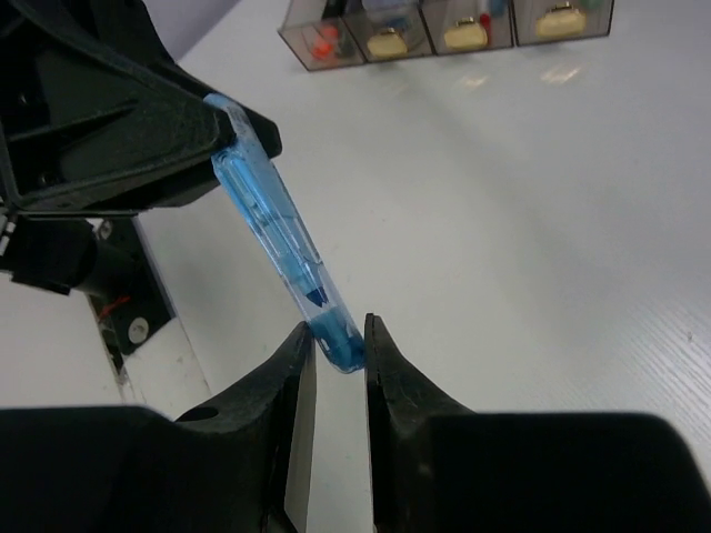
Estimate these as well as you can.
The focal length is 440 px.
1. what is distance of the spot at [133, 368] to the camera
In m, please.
0.489 m.
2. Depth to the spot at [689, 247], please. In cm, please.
30.8 cm.
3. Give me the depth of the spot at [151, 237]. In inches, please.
21.4 in.
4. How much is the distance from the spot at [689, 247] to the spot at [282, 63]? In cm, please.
46.5 cm.
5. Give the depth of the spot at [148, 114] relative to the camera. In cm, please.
14.4 cm.
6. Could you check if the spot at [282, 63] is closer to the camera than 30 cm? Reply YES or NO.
NO.
